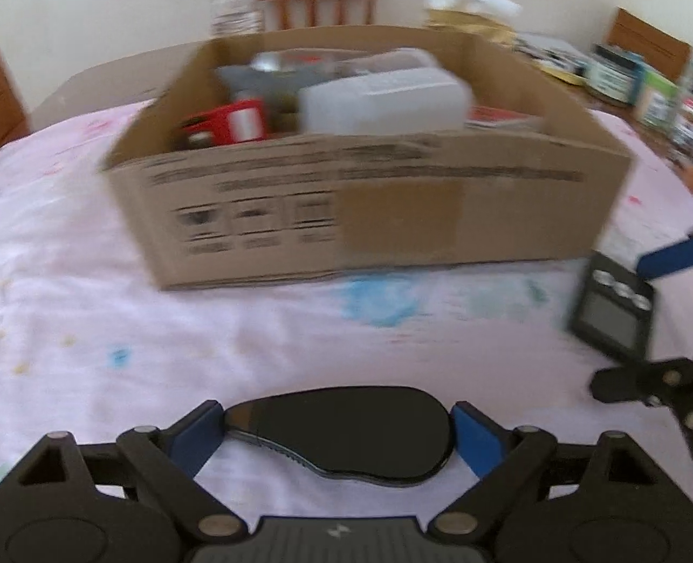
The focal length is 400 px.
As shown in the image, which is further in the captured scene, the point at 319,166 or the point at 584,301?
the point at 584,301

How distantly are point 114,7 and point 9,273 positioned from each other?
1230 millimetres

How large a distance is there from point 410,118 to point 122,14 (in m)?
1.303

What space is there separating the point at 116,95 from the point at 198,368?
0.427 metres

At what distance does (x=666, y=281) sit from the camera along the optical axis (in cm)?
20.7

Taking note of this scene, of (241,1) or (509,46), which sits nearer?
(241,1)

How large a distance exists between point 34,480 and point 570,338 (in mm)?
218

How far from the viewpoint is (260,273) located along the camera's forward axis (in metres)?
0.190

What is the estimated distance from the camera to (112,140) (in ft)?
1.005

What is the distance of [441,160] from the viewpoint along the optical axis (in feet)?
0.502

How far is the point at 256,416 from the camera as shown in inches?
5.37

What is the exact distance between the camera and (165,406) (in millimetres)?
151

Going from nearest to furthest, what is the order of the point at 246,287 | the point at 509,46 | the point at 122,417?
1. the point at 122,417
2. the point at 246,287
3. the point at 509,46

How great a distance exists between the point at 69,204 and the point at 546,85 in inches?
13.71

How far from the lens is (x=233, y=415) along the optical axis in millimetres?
137

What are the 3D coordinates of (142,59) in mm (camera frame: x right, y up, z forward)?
(-323, 365, 514)

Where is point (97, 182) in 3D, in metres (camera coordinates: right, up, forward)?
(-0.191, 0.080, 0.260)

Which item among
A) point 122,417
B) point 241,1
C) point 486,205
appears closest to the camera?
point 122,417

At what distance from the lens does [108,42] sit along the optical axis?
38.47 inches

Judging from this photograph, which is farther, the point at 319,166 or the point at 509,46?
the point at 509,46

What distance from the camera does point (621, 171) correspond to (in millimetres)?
159

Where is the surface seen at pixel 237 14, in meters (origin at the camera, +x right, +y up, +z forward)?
(-0.132, 0.335, 0.406)

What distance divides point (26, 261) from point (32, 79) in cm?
139.6
